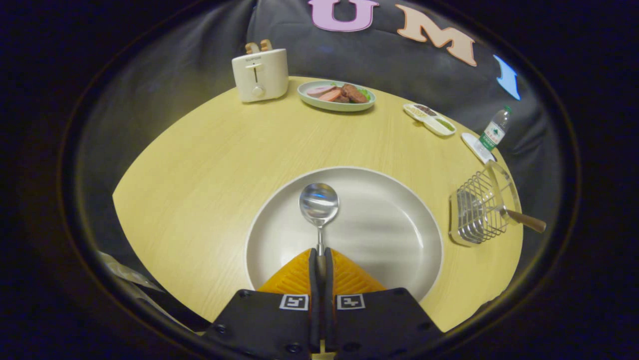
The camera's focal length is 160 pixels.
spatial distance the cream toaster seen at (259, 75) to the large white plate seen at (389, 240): 46 cm.
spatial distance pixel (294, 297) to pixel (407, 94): 73 cm.
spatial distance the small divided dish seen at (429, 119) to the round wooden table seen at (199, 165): 56 cm.
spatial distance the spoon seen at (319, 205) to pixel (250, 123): 26 cm.
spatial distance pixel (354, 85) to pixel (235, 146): 39 cm.
